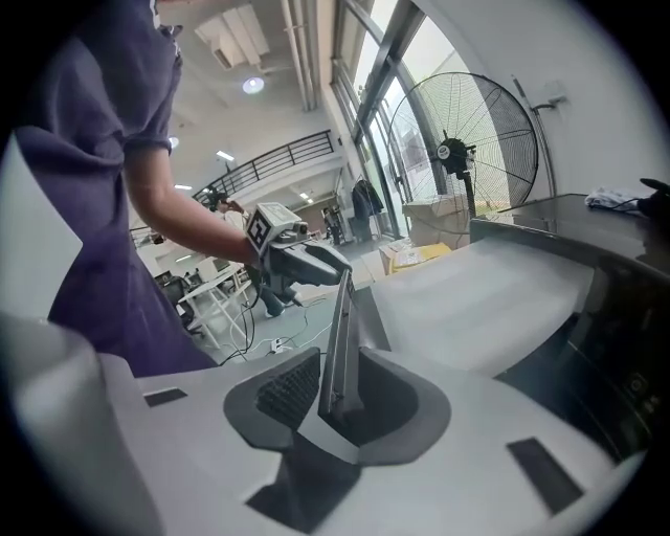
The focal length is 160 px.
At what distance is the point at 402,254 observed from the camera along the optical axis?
100.8 cm

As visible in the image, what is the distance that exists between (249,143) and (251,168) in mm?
809

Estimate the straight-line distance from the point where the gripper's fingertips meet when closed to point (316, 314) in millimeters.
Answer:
1885

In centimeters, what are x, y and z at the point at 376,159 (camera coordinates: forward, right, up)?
(277.1, 75.8, 221.8)

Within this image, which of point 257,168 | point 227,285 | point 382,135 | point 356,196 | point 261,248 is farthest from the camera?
point 257,168

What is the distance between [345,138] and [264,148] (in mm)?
2695

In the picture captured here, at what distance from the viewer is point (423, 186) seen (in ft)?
5.86

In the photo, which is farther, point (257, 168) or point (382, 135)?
point (257, 168)

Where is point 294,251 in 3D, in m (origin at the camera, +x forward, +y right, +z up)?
(0.252, -0.072, 0.029)

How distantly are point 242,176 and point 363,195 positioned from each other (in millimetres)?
4175

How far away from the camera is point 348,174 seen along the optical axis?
13.682 feet

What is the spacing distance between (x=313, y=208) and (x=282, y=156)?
2009 millimetres

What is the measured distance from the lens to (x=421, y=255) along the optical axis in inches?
35.13

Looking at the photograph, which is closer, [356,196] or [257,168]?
[356,196]

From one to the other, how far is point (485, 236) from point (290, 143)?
570.2 centimetres

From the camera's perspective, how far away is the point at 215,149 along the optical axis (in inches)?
147.31

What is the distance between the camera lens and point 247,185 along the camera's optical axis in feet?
14.47

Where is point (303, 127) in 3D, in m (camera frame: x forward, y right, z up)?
(3.877, -1.103, 4.430)

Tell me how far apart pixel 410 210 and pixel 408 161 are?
110.6 cm

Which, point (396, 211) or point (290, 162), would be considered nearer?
point (396, 211)

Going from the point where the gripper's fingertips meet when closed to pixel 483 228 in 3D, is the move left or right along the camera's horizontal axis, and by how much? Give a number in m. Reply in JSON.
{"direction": "right", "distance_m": 0.242}

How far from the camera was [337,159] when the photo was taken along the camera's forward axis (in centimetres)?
424.5

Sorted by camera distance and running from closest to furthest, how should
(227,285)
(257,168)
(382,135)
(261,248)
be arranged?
(261,248)
(382,135)
(227,285)
(257,168)

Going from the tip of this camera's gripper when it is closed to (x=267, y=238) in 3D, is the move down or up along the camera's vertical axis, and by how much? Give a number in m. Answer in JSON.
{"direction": "up", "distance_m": 0.105}

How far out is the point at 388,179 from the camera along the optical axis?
9.053ft

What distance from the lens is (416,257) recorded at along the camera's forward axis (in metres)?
0.90

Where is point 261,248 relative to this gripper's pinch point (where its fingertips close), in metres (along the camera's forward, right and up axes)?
(0.148, -0.125, 0.089)
